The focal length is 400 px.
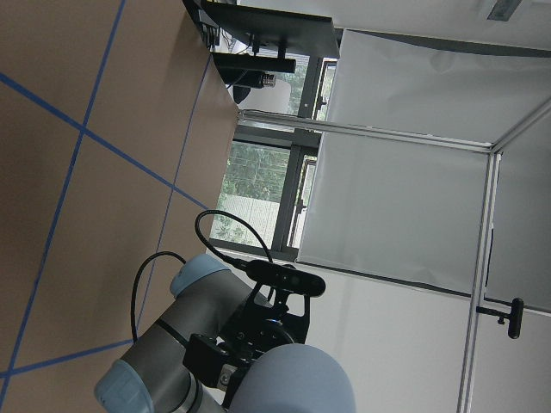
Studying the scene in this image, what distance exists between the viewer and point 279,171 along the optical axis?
2.999m

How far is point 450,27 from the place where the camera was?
2649 mm

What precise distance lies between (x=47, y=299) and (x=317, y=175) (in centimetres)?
220.5

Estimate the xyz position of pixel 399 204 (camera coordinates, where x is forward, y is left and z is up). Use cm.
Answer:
(263.3, -81.9, 2.5)

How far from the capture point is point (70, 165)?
2.131ft

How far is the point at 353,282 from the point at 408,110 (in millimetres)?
1270

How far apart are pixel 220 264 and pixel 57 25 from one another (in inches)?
16.32

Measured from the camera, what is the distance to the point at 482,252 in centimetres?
124.8

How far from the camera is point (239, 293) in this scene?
53.2 centimetres

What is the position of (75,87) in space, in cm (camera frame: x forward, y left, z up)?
(62.8, 31.5, 19.1)

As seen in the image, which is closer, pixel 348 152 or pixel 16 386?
pixel 16 386

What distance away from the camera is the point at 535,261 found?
8.009 ft

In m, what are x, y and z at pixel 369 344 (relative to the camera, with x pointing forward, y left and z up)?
(2.369, -0.558, -0.809)

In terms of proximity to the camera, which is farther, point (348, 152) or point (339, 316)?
point (348, 152)

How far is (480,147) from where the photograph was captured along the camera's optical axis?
4.393 feet

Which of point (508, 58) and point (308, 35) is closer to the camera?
point (308, 35)

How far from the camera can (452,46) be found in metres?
2.804

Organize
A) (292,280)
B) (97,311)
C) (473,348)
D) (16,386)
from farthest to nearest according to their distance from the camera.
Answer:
(473,348), (97,311), (16,386), (292,280)

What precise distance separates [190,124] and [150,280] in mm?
427

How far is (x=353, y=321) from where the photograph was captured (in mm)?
2400

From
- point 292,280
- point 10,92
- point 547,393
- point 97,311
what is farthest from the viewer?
point 547,393

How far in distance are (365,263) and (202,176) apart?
1.639m

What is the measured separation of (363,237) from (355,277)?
0.310 meters
